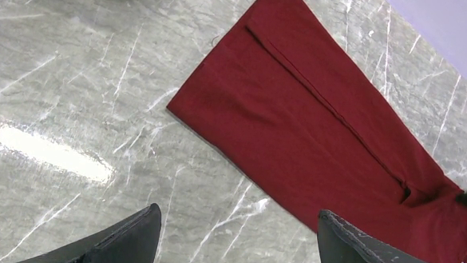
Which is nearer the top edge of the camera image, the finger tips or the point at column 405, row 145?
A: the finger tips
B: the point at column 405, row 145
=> B
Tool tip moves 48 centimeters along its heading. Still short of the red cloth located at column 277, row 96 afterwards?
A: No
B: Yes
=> A
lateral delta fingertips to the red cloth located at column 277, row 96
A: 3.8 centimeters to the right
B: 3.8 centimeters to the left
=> A
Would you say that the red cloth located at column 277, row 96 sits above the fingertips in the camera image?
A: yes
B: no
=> A
